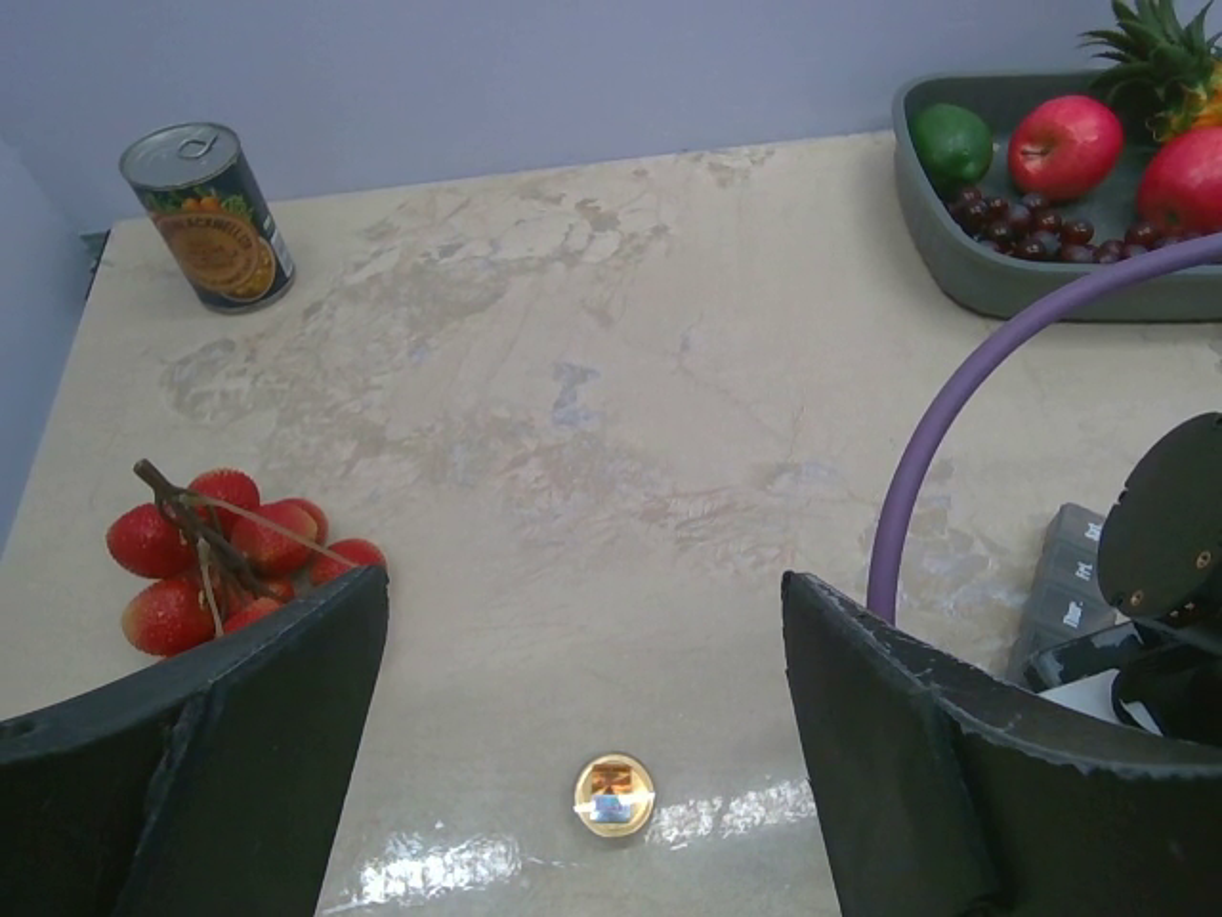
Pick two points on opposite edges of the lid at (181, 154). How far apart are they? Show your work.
Real size ≈ 7.4 cm
Opposite edges: (120, 167), (238, 144)
Size in the image = √((238 − 120)² + (167 − 144)²) = 120 px
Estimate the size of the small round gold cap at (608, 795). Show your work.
Real size ≈ 3.6 cm
Opposite edges: (575, 795), (653, 795)
Size in the image = 653 − 575 = 78 px
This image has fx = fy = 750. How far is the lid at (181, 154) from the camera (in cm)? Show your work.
Depth = focal length × real size / size in the image = 750 × 7.4 / 120 = 46.2 cm
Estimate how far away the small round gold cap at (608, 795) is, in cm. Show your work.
Depth = focal length × real size / size in the image = 750 × 3.6 / 78 = 34.6 cm
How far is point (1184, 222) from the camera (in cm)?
55.1
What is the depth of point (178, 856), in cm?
7.7
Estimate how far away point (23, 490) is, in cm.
47.9
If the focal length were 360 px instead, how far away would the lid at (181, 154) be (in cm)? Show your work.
Depth = focal length × real size / size in the image = 360 × 7.4 / 120 = 22.2 cm
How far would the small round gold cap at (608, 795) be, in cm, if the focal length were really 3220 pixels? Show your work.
Depth = focal length × real size / size in the image = 3220 × 3.6 / 78 = 148.6 cm
